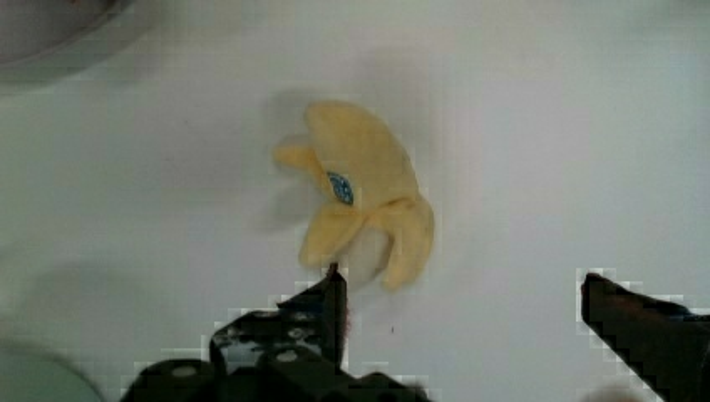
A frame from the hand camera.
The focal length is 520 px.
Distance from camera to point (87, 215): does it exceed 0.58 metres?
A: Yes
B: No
B
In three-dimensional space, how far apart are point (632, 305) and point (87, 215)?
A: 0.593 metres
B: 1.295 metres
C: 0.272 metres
C
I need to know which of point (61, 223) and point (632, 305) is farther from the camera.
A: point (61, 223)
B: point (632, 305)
A
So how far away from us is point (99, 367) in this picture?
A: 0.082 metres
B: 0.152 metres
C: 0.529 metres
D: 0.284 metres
D
